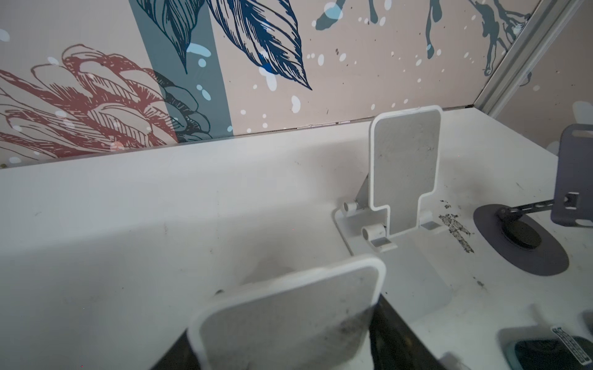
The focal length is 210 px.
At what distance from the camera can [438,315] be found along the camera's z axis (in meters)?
0.176

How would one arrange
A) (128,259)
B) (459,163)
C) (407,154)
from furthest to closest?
(459,163) → (128,259) → (407,154)

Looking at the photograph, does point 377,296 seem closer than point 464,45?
Yes

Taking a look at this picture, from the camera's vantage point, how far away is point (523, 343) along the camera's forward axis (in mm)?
157

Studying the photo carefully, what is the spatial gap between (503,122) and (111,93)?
2.433 feet

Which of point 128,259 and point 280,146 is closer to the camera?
point 128,259

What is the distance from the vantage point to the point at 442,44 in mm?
375

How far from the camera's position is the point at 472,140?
1.187 feet

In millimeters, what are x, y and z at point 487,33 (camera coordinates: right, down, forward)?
(355, -255, 384)

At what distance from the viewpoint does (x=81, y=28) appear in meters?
0.234

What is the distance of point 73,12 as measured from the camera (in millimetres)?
226

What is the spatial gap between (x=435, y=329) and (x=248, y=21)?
373mm

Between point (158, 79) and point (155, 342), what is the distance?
288 mm

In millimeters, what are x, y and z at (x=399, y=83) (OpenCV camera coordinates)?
(201, -176, 402)

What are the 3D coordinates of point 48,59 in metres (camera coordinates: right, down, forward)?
(-0.287, -0.132, 0.241)

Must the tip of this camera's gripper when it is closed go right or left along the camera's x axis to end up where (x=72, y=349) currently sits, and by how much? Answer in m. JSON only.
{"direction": "left", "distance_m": 0.157}

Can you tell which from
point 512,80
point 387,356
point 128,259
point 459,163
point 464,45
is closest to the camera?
point 387,356

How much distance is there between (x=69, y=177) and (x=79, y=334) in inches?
7.38

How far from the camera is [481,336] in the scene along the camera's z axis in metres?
0.167

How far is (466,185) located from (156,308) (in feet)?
1.230

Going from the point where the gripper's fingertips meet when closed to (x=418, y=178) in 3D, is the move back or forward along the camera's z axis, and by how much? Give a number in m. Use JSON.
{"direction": "forward", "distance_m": 0.073}

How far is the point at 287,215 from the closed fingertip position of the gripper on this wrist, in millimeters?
141

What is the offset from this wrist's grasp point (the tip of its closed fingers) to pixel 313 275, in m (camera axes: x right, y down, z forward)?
(0.007, -0.022, -0.027)

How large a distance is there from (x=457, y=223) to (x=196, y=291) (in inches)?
11.11

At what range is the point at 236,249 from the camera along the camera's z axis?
0.203m

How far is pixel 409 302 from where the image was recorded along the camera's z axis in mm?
177

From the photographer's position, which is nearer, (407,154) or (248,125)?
(407,154)
